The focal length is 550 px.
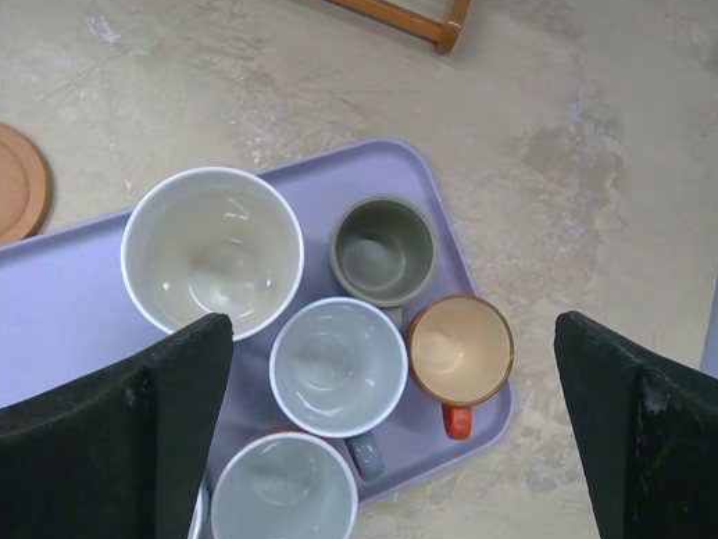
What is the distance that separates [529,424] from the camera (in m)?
0.374

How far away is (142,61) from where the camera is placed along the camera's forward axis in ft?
1.223

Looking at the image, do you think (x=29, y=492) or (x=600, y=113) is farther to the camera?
(x=600, y=113)

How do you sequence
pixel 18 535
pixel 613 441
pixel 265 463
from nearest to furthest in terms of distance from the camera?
1. pixel 18 535
2. pixel 613 441
3. pixel 265 463

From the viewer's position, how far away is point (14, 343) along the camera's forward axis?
33.4 cm

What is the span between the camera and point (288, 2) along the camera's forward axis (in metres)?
0.395

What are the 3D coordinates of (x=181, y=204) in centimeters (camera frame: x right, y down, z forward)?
(-8.6, -3.1, 27.0)

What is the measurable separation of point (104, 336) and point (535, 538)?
1.017 ft

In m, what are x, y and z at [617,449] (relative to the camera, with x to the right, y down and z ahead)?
(0.052, 0.036, 0.105)

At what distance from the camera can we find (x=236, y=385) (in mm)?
348

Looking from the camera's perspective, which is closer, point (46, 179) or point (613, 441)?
point (613, 441)

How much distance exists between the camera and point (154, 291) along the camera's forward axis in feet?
0.887

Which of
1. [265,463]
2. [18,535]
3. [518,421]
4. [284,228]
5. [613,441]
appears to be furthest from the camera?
[518,421]

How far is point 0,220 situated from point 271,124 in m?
0.175

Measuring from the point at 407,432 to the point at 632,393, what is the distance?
0.900 ft

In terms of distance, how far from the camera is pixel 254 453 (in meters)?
0.274

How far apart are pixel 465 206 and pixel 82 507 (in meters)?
0.340

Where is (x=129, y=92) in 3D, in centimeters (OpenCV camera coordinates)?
(-15.1, -11.7, 36.8)

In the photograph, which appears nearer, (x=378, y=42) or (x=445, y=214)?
(x=445, y=214)

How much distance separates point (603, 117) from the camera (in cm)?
41.9

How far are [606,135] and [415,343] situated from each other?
24.0cm

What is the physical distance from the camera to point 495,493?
364 mm
